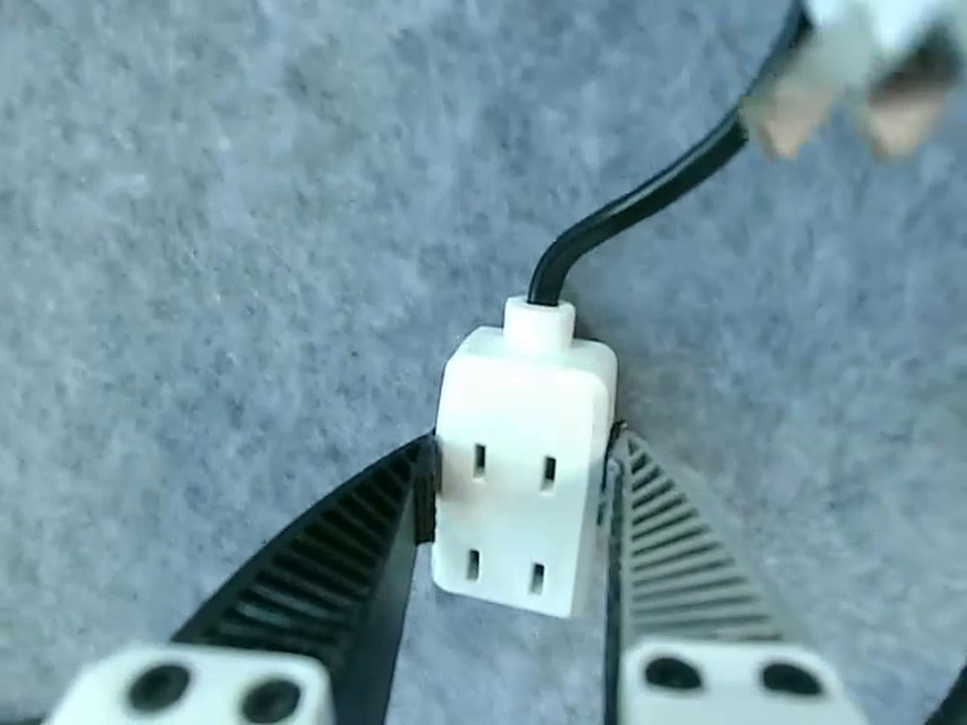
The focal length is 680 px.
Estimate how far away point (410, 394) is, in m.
0.144
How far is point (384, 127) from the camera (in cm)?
12.4
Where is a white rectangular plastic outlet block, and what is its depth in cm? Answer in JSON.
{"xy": [528, 396], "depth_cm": 11.8}
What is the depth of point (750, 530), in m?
0.141
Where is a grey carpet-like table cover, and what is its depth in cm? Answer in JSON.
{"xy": [198, 227], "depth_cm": 13.9}
